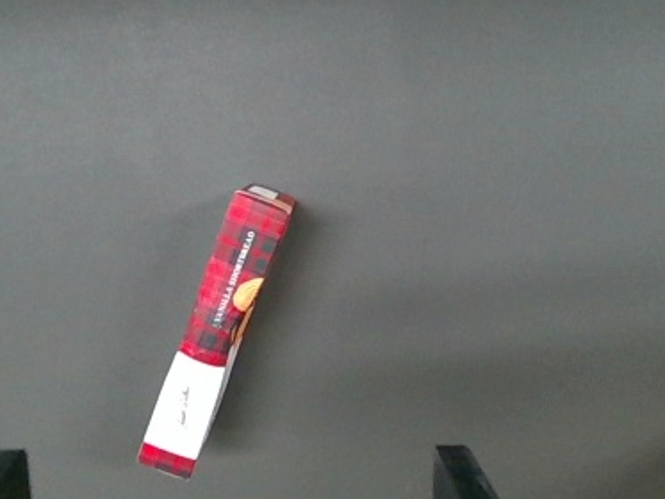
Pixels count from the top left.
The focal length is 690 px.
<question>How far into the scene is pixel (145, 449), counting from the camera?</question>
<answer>51.9 cm</answer>
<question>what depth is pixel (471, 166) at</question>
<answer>55.7 cm</answer>
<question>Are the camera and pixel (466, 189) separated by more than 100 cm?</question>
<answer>No</answer>
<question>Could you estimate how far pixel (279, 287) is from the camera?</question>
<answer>56.7 cm</answer>
